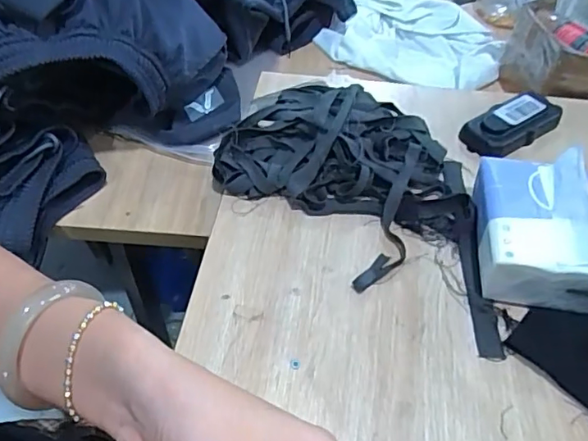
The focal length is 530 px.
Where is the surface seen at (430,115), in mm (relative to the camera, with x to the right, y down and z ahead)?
(145, -119, 618)

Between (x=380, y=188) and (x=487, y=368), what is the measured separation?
17.9 cm

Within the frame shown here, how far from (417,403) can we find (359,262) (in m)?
0.12

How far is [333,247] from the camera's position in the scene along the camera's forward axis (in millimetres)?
515

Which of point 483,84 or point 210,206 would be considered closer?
point 210,206

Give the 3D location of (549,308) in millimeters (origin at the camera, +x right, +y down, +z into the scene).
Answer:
(200, 68, 480)

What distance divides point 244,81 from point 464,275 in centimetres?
41.4

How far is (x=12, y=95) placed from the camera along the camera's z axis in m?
0.51

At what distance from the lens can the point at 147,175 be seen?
613 mm

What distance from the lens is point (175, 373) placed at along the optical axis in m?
0.24

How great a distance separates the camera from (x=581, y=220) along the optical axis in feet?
1.50

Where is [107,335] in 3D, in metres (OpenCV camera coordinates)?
(-0.091, 0.055, 0.251)

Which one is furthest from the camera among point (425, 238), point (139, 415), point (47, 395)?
point (425, 238)

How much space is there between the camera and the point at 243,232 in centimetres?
52.2

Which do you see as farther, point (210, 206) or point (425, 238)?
point (210, 206)

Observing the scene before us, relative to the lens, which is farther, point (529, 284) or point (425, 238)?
point (425, 238)

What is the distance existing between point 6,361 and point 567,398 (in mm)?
392

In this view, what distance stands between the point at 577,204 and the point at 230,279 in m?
0.28

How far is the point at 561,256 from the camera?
1.469 feet

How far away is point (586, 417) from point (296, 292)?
222 mm

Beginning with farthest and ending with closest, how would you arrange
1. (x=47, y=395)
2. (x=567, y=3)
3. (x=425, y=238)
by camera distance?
(x=567, y=3)
(x=425, y=238)
(x=47, y=395)

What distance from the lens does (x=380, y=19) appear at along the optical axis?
2.524ft

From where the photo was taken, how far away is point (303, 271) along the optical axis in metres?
0.50
